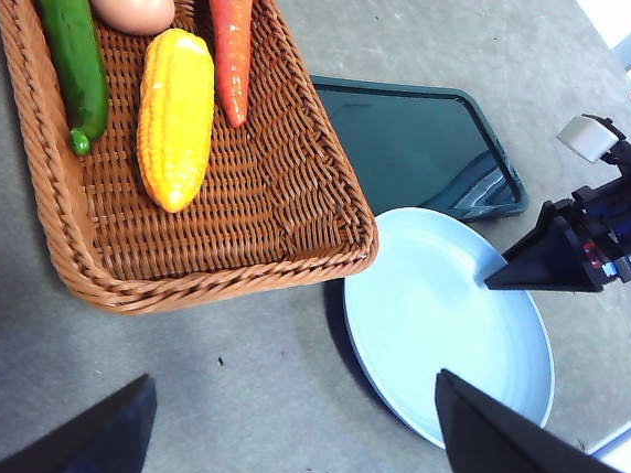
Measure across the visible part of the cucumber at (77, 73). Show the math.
Real span ≈ 2.8 cm
Endpoints: (58, 78), (103, 67)
Span in pixels = √((103 − 58)² + (78 − 67)²) = 46 px
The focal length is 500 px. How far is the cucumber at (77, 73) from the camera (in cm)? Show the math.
Distance = focal length × real span / span in pixels = 500 × 2.8 / 46 = 30.4 cm
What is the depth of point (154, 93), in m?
0.313
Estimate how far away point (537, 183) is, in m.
0.592
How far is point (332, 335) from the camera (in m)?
0.359
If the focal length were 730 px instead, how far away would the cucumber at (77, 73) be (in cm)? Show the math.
Distance = focal length × real span / span in pixels = 730 × 2.8 / 46 = 44.4 cm
